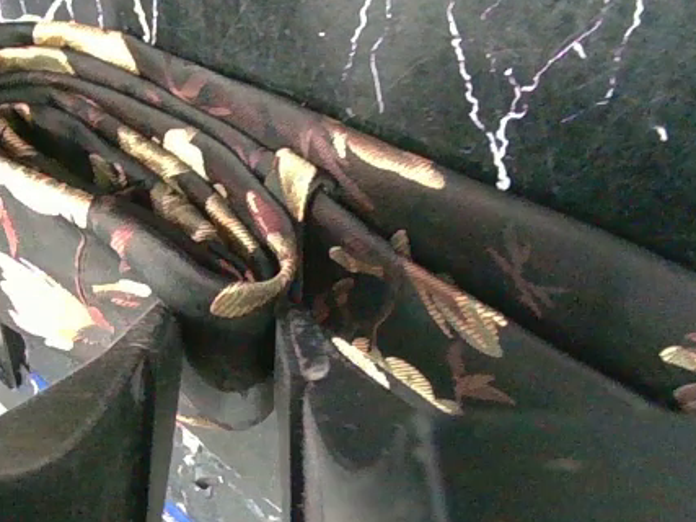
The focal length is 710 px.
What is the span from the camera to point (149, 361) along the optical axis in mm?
109

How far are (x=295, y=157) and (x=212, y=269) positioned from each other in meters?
0.028

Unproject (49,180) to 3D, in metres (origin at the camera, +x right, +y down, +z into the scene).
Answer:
(-0.062, -0.017, 0.139)

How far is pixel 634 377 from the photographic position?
0.398ft

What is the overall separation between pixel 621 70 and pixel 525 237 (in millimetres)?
30

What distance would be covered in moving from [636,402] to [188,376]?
0.084 meters

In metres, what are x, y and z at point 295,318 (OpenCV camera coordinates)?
(-0.010, 0.010, 0.129)

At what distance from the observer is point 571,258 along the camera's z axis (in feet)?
0.391

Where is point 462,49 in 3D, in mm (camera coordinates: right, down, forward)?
(18, -35, 118)

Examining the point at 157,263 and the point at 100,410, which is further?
the point at 157,263

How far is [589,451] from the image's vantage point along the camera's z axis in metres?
0.036

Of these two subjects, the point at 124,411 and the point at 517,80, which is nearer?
the point at 124,411

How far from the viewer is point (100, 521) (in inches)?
3.04

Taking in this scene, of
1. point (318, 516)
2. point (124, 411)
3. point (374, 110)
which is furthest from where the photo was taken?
point (374, 110)

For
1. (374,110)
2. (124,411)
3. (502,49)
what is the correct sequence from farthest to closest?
(374,110), (502,49), (124,411)

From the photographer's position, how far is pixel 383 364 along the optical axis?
0.486 ft

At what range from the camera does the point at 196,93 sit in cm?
15.4

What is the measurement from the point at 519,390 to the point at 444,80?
5.5 centimetres

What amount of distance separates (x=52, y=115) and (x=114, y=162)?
21mm

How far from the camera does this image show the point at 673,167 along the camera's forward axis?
108mm

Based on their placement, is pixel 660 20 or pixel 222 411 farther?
pixel 222 411

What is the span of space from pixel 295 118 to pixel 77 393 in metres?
0.072

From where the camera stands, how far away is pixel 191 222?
0.151 meters
